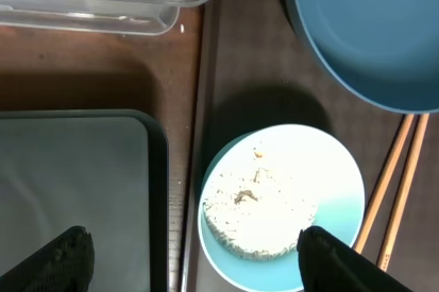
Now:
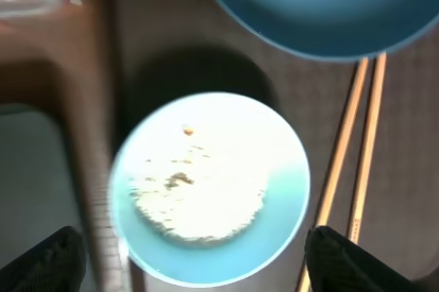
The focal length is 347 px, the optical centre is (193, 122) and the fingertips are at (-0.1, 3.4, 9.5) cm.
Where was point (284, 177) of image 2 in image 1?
[334, 204]
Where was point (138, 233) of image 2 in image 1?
[208, 239]
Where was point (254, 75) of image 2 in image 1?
[320, 114]
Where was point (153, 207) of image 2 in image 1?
[221, 217]
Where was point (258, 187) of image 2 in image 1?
[310, 212]
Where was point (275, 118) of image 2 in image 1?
[340, 149]
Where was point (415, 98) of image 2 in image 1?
out of view
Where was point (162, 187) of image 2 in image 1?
[231, 200]
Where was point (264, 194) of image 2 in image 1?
[313, 219]
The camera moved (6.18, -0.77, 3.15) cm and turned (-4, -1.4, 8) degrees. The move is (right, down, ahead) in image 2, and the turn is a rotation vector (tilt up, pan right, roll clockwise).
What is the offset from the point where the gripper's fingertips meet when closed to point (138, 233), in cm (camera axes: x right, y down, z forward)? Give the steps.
Match in image 1: (208, 239)
Lens distortion: small
Corrected for the turn = (208, 239) rotated by (4, 1.4, -8) degrees = (230, 209)
Disparity in x = 230 - 138 = 92 px
Pixels from centre = 230 - 193 = 37 px
Depth = (focal length * move right - pixels from centre * move ahead) / disparity = (347 * 6.18 - 37 * 3.15) / 92 = (2144.46 - 116.55) / 92 = 2027.91 / 92 = 22.0 cm
Right of the camera = (x - centre x) * depth / focal length = (138 - 193) * 22.0 / 347 = -3.5 cm
Down from the camera = (y - centre y) * depth / focal length = (233 - 122) * 22.0 / 347 = 7.0 cm
From the fingertips = (right, down, depth) - fingertips = (-3.5, 7.0, 22.0) - (-0.1, 3.4, 9.5) = (-3.4, 3.6, 12.5) cm
Is that point where the fingertips would close? no
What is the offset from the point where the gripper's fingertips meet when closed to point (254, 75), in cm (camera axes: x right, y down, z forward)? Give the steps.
Match in image 1: (320, 114)
Lens distortion: small
Corrected for the turn = (320, 114) rotated by (4, 1.4, -8) degrees = (326, 71)
Disparity in x = 326 - 254 = 72 px
Pixels from centre = 326 - 193 = 133 px
Depth = (focal length * move right - pixels from centre * move ahead) / disparity = (347 * 6.18 - 133 * 3.15) / 72 = (2144.46 - 418.95) / 72 = 1725.51 / 72 = 24.0 cm
Right of the camera = (x - centre x) * depth / focal length = (254 - 193) * 24.0 / 347 = 4.2 cm
Down from the camera = (y - centre y) * depth / focal length = (75 - 122) * 24.0 / 347 = -3.3 cm
From the fingertips = (right, down, depth) - fingertips = (4.2, -3.3, 24.0) - (-0.1, 3.4, 9.5) = (4.3, -6.7, 14.5) cm
Is that point where the fingertips would close? no
